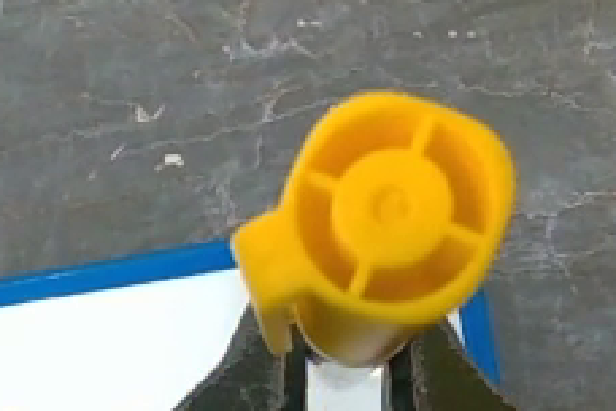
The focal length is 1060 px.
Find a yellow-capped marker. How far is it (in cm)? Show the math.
Location: (379, 239)
Edges: (293, 174), (464, 301)
Apparent span = sqrt((464 - 293)^2 + (301 - 174)^2) = 213 px
Physical span: about 1.4 cm
Distance from the camera = focal length * physical span / apparent span = 1060 * 1.4 / 213 = 7.0 cm
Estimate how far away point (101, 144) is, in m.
0.412
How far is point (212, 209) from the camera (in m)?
0.392
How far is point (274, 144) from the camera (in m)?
0.401
